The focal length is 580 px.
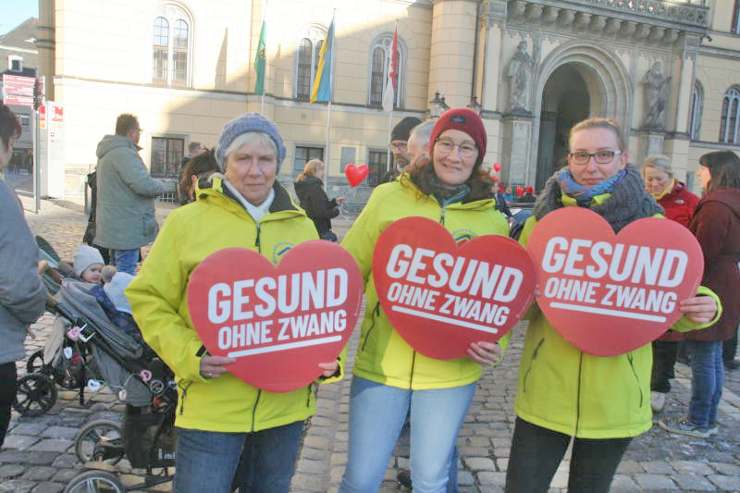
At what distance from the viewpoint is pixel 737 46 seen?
1082 inches

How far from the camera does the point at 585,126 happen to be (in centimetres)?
248

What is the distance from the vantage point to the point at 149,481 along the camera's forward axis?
3.16m

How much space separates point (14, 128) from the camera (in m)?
2.80

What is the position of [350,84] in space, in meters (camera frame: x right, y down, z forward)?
(-0.77, -6.25, 22.28)

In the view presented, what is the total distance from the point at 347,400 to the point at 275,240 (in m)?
2.96

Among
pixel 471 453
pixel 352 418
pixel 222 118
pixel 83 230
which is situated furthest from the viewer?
pixel 222 118

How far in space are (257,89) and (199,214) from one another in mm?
18981

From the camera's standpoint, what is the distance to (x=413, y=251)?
241 cm

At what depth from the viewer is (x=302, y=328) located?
223cm

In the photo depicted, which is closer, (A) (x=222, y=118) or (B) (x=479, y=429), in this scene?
(B) (x=479, y=429)

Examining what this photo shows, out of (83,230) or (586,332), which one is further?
(83,230)

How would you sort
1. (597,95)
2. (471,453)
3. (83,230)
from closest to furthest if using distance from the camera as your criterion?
(471,453) → (83,230) → (597,95)

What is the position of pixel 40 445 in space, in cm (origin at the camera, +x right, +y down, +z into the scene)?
(-217, 131, 380)

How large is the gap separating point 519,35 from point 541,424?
2247 centimetres

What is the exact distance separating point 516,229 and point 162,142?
2001cm

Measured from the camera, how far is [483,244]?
2.36 m

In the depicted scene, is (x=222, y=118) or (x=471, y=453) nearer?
(x=471, y=453)

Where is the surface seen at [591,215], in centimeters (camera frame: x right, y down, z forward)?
(90, -13, 234)

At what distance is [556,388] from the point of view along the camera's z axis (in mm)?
2385

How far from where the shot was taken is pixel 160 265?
7.07 ft

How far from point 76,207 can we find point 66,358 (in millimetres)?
15532

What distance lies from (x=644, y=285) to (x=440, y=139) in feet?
3.44
